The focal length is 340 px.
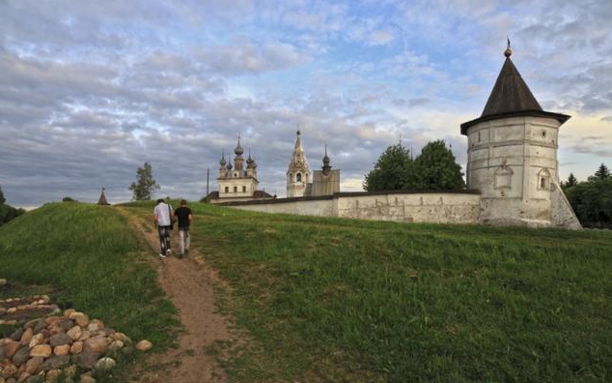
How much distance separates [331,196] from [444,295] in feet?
57.4

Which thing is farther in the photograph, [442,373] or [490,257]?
[490,257]

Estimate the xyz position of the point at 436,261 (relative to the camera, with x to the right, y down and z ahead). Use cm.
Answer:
(369, 199, 982)

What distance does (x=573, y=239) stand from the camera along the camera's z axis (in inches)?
658

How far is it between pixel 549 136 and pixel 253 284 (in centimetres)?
2600

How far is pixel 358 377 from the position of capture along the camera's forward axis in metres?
5.01

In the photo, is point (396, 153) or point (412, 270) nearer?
point (412, 270)

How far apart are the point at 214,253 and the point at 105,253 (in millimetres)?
3681

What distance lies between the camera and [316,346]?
5780mm

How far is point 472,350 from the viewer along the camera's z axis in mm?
5579

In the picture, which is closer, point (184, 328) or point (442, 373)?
point (442, 373)

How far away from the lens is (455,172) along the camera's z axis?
30.9 metres

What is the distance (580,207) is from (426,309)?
54.5m

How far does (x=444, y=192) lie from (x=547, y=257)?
15.5m

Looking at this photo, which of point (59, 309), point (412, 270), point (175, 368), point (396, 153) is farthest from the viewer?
point (396, 153)

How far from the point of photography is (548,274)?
8838mm

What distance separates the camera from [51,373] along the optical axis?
4.64 meters

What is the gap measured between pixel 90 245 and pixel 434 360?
1219cm

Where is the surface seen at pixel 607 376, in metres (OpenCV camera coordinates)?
(4.31, 2.65, 5.02)

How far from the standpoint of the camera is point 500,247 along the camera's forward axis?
36.8 feet

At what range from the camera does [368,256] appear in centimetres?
1031

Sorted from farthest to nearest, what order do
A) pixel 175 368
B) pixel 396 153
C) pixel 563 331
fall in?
1. pixel 396 153
2. pixel 563 331
3. pixel 175 368

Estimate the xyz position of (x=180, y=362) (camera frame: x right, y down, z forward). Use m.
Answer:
(-1.91, 2.61, 5.18)
